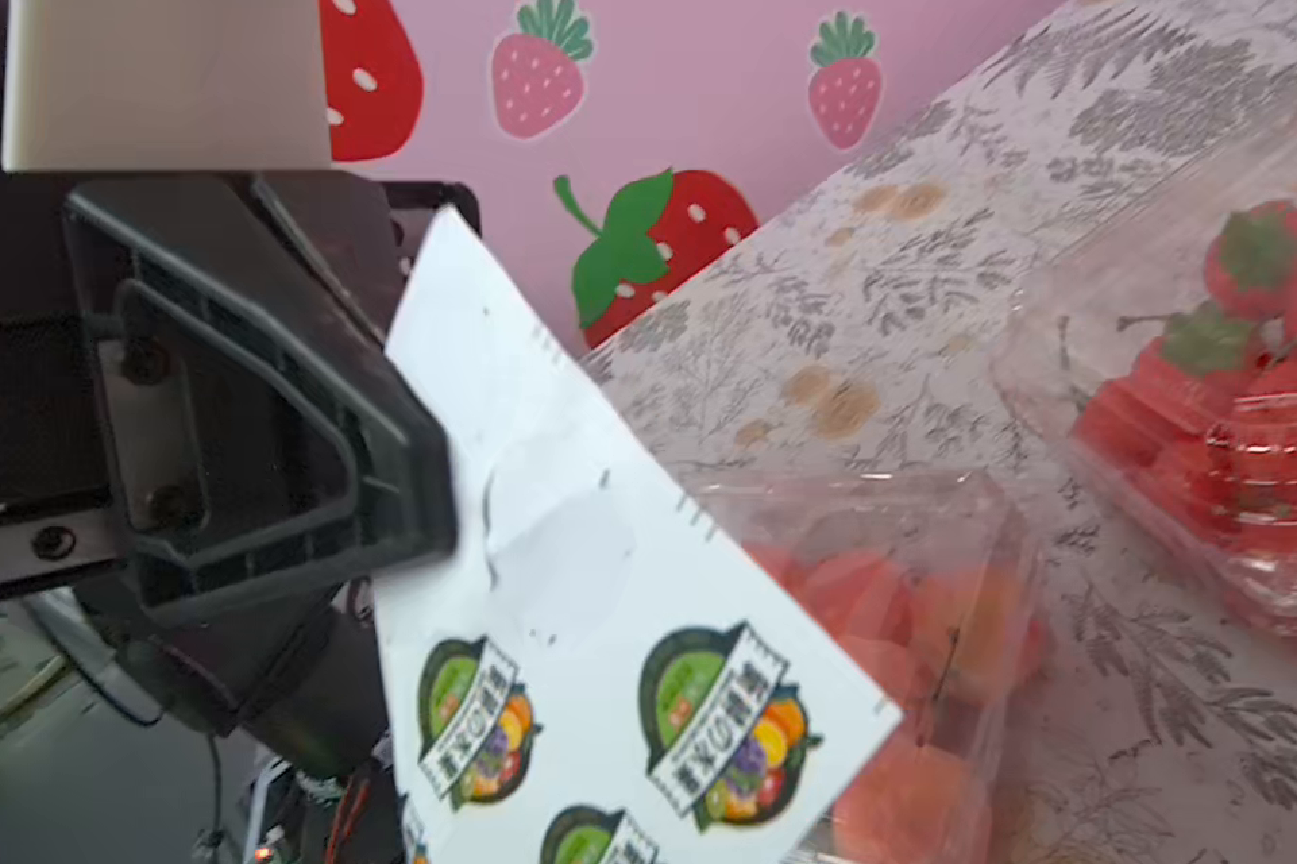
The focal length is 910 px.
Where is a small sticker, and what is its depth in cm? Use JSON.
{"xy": [474, 699], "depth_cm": 10.8}
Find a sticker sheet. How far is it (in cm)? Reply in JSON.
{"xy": [636, 722], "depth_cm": 9.5}
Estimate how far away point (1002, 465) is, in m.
0.39
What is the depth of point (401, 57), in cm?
60.6
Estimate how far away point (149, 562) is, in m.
0.14
